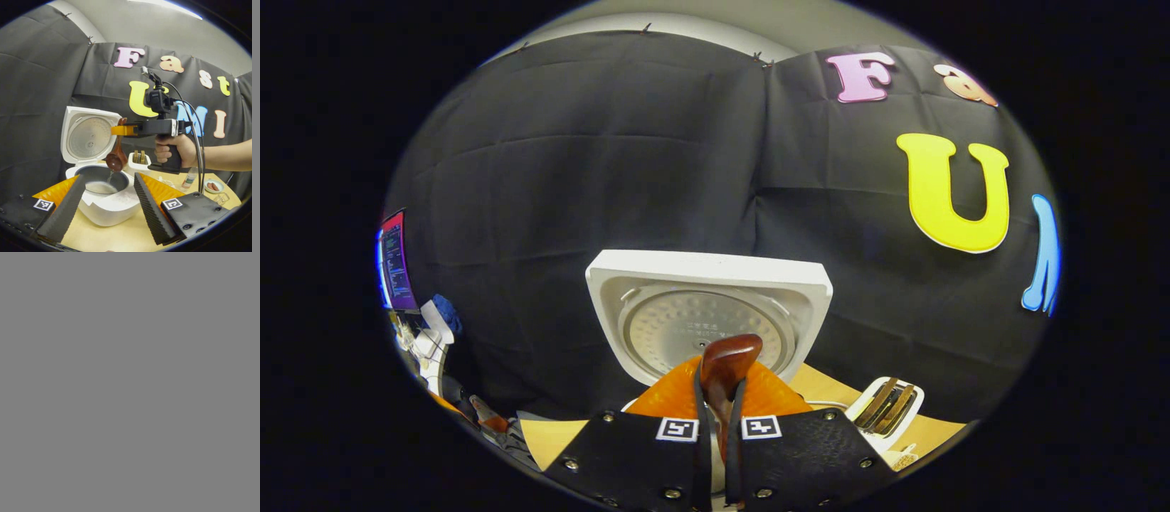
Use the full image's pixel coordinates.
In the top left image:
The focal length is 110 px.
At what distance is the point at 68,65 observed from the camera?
0.741 m

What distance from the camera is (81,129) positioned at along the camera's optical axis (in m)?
0.369

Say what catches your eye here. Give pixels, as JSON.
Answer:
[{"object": "wooden spoon", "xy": [117, 157]}, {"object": "open rice cooker", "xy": [107, 196]}]

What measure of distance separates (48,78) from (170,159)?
0.884m

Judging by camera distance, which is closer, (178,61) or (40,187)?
(40,187)

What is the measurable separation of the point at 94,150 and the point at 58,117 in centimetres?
56.1

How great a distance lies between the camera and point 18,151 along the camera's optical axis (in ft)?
1.469

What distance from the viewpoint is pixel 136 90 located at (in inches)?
36.39

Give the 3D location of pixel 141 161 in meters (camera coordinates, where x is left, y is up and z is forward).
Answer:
(-0.093, -0.223, 0.597)

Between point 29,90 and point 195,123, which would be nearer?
point 29,90

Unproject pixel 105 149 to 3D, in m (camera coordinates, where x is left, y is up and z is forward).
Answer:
(0.094, -0.125, 0.508)

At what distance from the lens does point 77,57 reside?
807 mm

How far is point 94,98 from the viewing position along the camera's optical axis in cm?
92.4

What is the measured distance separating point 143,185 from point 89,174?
40.0cm

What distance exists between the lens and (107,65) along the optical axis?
3.069ft

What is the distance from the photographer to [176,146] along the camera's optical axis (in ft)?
0.750

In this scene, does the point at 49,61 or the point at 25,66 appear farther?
the point at 49,61

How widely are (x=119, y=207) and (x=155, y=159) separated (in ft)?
2.625
